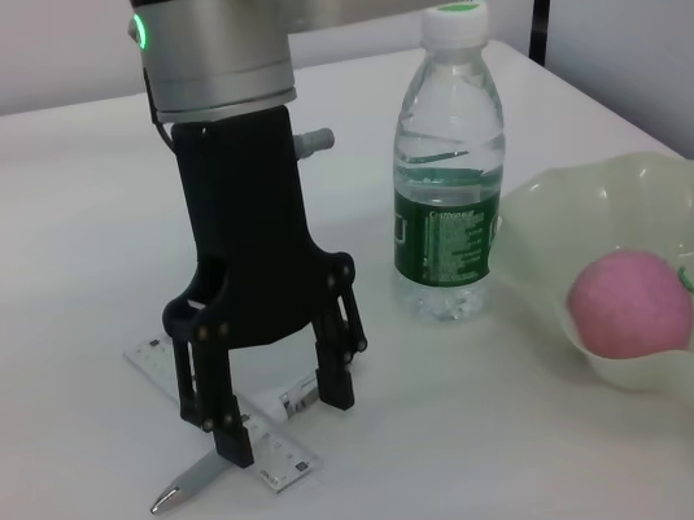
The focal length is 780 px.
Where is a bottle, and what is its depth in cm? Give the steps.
Position in the image: (445, 187)
Opposite edges: (393, 160), (503, 160)
Size in pixels = 503 - 393 = 110 px
Physical size ≈ 5.8 cm
Depth = focal length · physical size / size in pixels = 780 · 5.8 / 110 = 41.1 cm
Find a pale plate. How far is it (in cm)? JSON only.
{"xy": [666, 368], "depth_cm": 36.2}
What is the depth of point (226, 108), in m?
0.296
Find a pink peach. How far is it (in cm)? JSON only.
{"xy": [629, 305], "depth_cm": 39.0}
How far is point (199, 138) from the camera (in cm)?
29.8
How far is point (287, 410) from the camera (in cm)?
41.3
